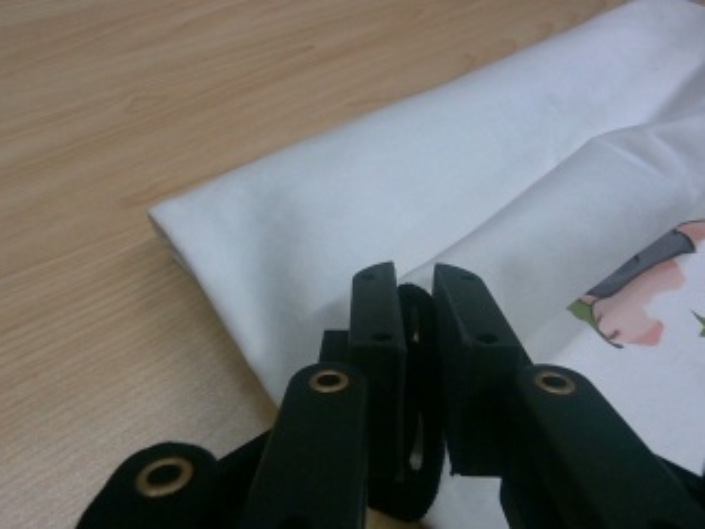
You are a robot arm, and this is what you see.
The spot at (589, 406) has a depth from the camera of six centimetres.
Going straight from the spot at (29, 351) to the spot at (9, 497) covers four centimetres.
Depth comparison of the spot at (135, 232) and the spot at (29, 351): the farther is the spot at (135, 232).
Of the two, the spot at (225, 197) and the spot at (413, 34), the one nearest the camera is the spot at (225, 197).
